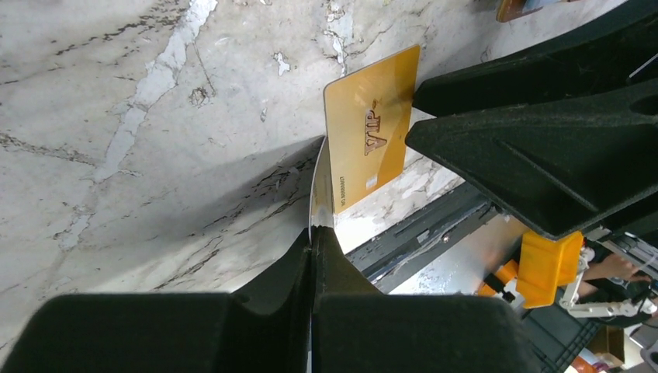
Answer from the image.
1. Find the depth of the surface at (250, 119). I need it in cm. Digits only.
12.2
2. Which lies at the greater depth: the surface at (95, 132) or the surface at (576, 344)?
surface at (576, 344)
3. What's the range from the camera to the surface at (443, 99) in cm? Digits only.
16.8
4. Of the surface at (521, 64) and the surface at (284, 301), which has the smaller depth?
surface at (284, 301)
